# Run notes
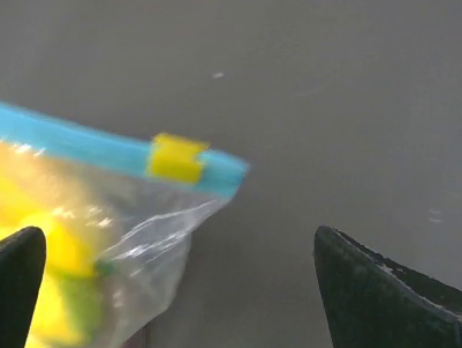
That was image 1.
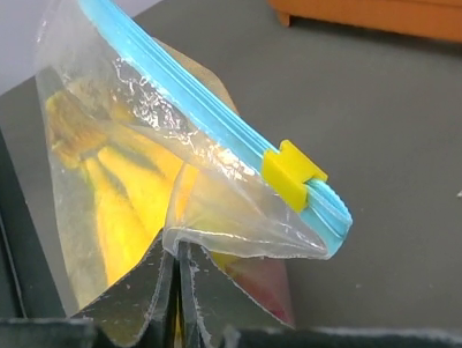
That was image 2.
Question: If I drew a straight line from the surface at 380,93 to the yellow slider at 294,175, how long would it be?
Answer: 37.6 cm

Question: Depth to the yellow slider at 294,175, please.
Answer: 10.1 cm

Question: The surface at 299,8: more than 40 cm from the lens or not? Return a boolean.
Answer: True

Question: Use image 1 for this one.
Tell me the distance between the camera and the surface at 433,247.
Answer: 26.0 cm

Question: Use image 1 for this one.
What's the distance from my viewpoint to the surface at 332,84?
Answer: 32.0 cm

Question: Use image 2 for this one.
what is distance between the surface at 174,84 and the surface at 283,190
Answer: 4.9 cm

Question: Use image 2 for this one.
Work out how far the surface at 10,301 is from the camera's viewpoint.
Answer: 38.6 cm

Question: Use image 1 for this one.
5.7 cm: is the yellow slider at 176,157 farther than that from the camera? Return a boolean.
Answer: True

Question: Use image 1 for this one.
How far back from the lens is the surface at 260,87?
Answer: 33.6 cm

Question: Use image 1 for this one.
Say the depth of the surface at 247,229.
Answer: 29.5 cm

